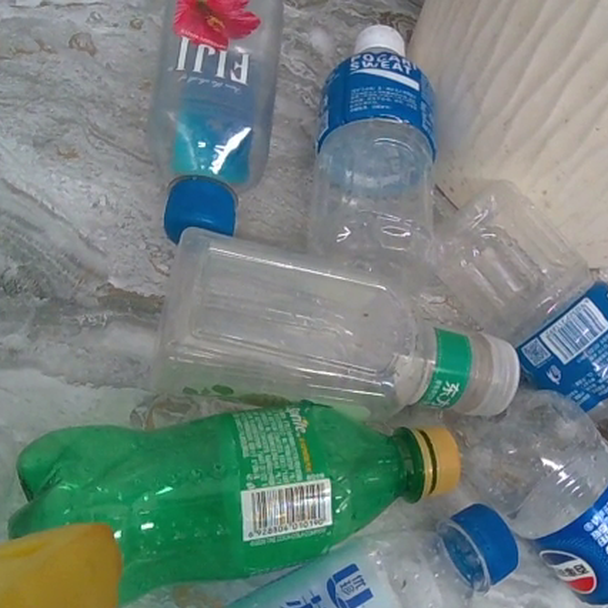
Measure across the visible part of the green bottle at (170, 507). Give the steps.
Physical size: about 16.2 cm
Edge pixels: (9, 525), (458, 476)
Size in pixels = sqrt((458 - 9)^2 + (525 - 476)^2) = 452 px
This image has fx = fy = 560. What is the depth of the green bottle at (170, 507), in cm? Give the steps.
Depth = focal length * physical size / size in pixels = 560 * 16.2 / 452 = 20.1 cm
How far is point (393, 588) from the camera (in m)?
0.195
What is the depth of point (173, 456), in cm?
19.3
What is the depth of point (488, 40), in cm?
26.6
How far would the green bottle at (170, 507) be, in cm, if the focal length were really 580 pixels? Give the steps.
Depth = focal length * physical size / size in pixels = 580 * 16.2 / 452 = 20.8 cm
